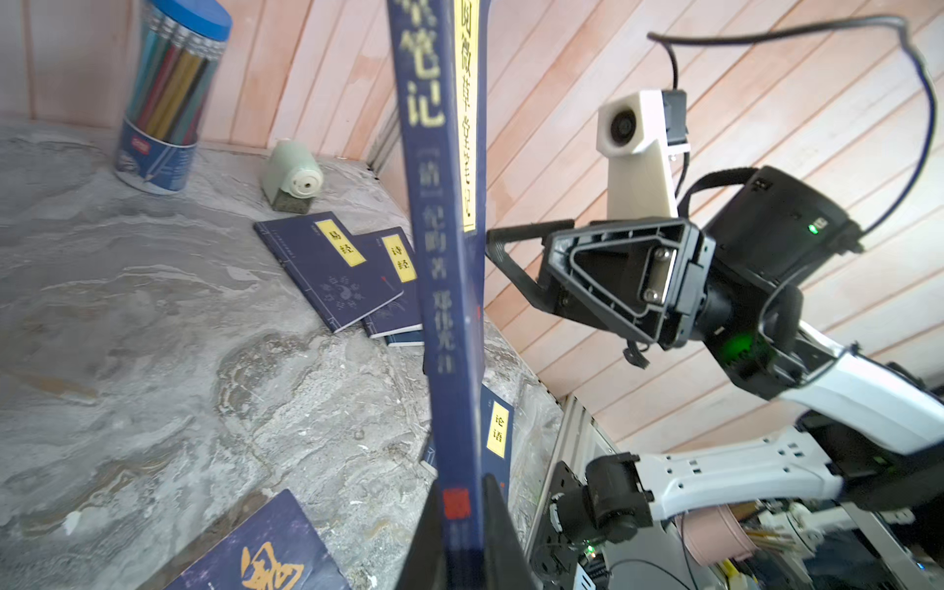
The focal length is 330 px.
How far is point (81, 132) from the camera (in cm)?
38.0
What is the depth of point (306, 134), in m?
0.636
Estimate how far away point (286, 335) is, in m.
0.391
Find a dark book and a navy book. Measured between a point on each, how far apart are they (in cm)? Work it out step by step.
Dark book: pixel (395, 318), depth ≈ 49.6 cm
Navy book: pixel (345, 277), depth ≈ 48.6 cm
Difference in the image plane ≈ 9.0 cm
Depth difference = 49.6 - 48.6 = 1.0 cm
Distance = √(difference in the image plane² + depth difference²) = √(9.0² + 1.0²) = 9.1 cm
